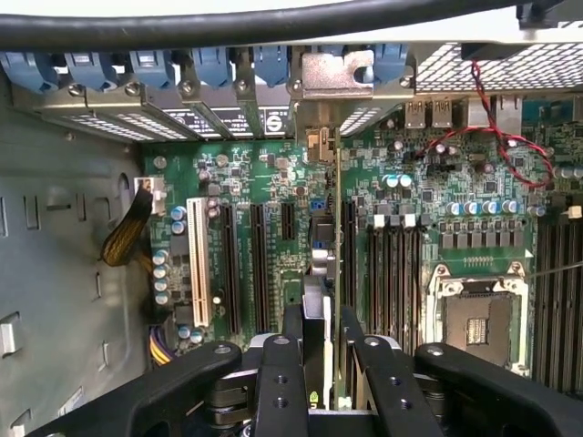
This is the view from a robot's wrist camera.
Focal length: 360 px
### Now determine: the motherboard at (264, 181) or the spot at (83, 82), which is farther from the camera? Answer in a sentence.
Comparing the motherboard at (264, 181) with the spot at (83, 82), the object at greater depth is the motherboard at (264, 181).

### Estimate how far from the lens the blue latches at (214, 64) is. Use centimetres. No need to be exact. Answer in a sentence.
The estimated depth of the blue latches at (214, 64) from the camera is 12cm.

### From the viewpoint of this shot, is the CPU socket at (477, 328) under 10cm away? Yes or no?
no

